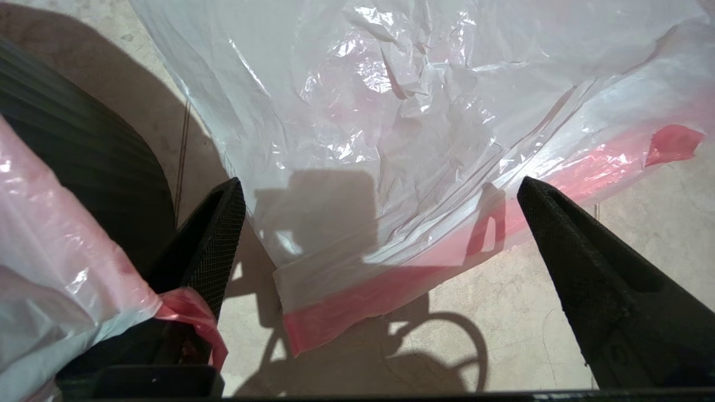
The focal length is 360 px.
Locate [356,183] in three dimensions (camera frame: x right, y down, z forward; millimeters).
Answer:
(0, -9, 188)

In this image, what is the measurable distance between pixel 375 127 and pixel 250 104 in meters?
0.064

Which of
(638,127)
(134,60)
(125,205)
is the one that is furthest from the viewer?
(134,60)

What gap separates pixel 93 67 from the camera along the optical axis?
0.750 ft

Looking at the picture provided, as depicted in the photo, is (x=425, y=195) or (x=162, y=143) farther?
(x=162, y=143)

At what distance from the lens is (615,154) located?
14.0 cm

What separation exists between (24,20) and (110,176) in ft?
0.491

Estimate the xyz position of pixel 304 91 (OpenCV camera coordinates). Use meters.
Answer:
(-0.025, -0.053, 0.176)

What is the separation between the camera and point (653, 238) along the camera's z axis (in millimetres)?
265

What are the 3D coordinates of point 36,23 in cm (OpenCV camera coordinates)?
(-20.1, -11.2, 22.7)

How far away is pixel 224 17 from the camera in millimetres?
169

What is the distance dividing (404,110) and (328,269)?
9.1 centimetres

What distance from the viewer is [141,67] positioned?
22.9 cm

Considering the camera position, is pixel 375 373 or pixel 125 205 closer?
pixel 125 205

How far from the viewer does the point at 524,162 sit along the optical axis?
0.145 m

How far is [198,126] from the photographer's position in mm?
232

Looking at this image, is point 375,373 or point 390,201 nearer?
point 390,201

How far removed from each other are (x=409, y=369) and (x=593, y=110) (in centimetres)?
19.1

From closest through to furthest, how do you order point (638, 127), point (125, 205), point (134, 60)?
point (638, 127), point (125, 205), point (134, 60)

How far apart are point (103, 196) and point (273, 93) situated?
3.51 inches

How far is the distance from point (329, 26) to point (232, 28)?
0.154 feet

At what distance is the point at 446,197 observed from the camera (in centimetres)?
16.1

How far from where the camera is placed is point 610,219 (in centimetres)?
26.2
